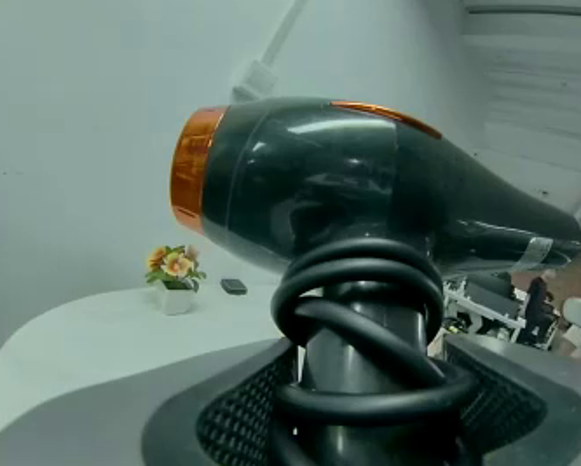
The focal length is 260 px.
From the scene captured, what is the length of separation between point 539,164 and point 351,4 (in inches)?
115.91

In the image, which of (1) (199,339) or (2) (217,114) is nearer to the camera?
(2) (217,114)

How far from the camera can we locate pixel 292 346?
109mm

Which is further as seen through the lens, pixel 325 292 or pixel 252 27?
pixel 252 27

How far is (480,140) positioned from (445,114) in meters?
0.892

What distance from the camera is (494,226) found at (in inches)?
3.85

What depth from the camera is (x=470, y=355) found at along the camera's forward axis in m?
0.077

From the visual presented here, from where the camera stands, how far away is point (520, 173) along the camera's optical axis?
2.730m

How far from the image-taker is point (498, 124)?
1.970m

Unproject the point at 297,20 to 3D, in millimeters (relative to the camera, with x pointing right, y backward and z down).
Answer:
(-17, -635, -604)

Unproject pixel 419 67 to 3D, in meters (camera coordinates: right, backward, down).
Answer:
(0.568, -0.999, -0.797)

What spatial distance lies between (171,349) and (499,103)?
2762mm

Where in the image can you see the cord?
(369, 405)

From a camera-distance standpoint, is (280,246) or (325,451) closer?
(325,451)

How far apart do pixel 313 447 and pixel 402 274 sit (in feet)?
0.228

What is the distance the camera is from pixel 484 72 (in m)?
1.451

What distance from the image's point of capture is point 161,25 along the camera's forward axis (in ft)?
1.587

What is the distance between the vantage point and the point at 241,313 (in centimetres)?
70.4
